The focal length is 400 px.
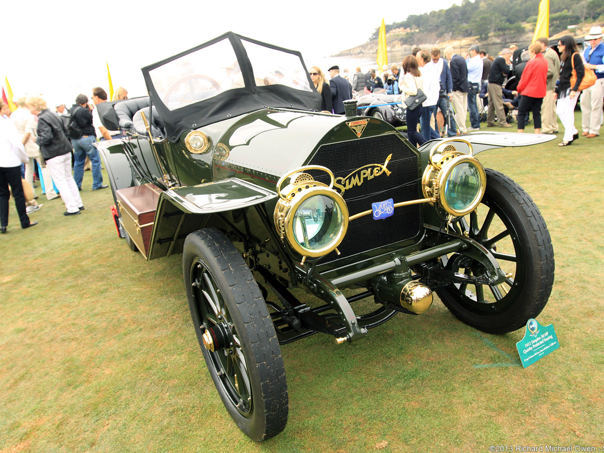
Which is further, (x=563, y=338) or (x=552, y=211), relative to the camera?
(x=552, y=211)

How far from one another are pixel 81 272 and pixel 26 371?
5.84 feet

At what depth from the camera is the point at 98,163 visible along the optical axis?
858cm

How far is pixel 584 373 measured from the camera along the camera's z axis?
6.80 feet

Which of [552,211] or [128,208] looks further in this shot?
[552,211]

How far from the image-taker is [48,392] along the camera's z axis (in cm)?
251

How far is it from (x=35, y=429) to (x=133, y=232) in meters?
1.53

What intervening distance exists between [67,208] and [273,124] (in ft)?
17.9

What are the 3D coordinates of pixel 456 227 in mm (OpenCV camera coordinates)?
(970, 7, 2509)

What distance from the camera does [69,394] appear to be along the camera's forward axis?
8.09ft

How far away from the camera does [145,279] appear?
4031 mm

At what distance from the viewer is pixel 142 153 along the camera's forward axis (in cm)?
456

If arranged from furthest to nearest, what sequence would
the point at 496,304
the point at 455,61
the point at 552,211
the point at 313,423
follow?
the point at 455,61
the point at 552,211
the point at 496,304
the point at 313,423

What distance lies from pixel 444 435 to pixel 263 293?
1.36 m

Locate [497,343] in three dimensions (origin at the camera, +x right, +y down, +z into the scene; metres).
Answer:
(1.19, 0.71, 2.43)

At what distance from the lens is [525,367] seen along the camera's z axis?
218 centimetres

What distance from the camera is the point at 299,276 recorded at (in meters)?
2.13

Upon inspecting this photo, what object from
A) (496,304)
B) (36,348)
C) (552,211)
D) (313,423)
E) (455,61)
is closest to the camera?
(313,423)

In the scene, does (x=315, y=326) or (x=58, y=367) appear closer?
(x=315, y=326)

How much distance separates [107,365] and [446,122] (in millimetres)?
7711

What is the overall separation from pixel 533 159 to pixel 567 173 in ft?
3.25

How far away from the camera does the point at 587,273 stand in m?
2.98

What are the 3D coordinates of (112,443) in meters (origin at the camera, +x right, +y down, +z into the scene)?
(-0.95, 1.09, 2.06)
